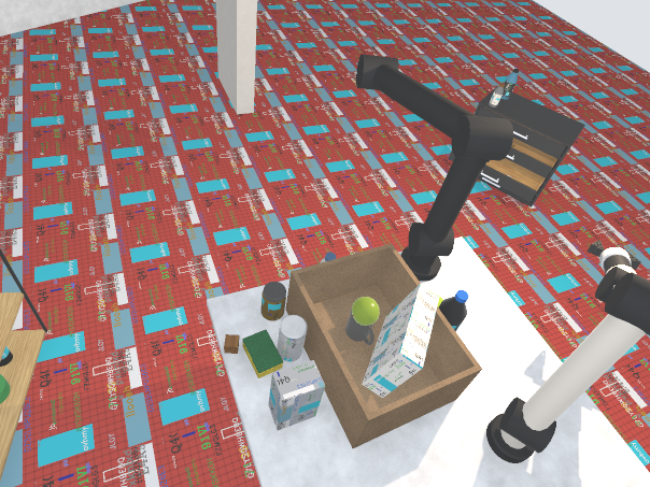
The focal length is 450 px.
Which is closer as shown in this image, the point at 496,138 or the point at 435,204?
the point at 496,138

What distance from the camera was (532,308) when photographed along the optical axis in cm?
224.4

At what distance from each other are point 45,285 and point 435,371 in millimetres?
1673

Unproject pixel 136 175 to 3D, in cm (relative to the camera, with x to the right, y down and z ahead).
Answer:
(-103.1, -37.0, 247.2)

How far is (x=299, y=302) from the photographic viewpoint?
3.695 ft

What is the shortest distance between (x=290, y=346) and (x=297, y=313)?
10.1cm

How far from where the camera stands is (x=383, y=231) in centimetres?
245.6

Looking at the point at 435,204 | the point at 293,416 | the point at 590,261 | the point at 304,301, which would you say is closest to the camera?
the point at 293,416

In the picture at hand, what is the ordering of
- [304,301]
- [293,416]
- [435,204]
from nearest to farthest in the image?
[293,416] → [304,301] → [435,204]

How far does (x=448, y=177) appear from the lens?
1147 mm

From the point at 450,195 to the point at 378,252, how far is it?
0.239m

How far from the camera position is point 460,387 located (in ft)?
3.475

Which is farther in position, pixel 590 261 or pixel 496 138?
pixel 590 261

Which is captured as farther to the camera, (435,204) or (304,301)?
(435,204)

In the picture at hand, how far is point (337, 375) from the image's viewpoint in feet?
3.303

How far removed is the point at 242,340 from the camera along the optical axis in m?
1.138

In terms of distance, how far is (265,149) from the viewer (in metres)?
2.788

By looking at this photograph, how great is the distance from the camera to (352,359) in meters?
1.177

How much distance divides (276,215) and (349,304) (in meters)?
1.220

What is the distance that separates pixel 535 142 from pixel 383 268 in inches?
68.16

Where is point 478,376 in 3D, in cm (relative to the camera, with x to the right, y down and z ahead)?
(40.5, 35.3, 120.0)

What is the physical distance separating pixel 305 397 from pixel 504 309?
2.386 ft

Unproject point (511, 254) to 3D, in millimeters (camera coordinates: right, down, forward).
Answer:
(1023, 59, 2480)
